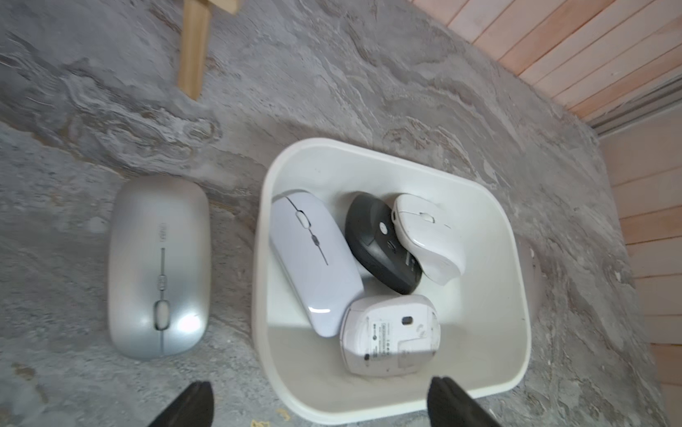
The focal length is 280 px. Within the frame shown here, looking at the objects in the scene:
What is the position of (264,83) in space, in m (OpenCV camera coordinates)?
(-0.072, -0.111, 0.258)

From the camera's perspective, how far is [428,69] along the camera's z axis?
39.8 cm

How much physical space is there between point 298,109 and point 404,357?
225 mm

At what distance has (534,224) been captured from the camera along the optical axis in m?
0.43

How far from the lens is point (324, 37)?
31.3 centimetres

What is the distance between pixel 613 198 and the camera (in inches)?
26.43

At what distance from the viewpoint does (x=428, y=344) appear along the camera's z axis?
229 mm

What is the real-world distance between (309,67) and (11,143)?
23.5 cm

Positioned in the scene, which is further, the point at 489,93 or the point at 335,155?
the point at 489,93

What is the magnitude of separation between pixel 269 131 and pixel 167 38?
0.10m

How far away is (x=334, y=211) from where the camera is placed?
26.0cm

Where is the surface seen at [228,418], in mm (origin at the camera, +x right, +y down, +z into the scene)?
(-75, 128, 171)

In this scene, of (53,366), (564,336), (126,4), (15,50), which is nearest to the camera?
(53,366)

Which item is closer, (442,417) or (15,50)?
(442,417)

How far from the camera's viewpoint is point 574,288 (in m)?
0.44

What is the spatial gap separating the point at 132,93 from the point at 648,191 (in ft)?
2.95

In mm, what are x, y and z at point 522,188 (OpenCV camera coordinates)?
(270, -34, 441)

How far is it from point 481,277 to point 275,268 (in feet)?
0.68

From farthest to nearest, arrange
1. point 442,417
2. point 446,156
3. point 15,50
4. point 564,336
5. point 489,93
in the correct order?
point 489,93, point 564,336, point 446,156, point 15,50, point 442,417

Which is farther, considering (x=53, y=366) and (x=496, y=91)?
(x=496, y=91)

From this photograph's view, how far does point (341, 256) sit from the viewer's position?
22.3 centimetres

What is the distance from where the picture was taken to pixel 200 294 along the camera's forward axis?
16.5 centimetres

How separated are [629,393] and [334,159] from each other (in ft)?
1.94
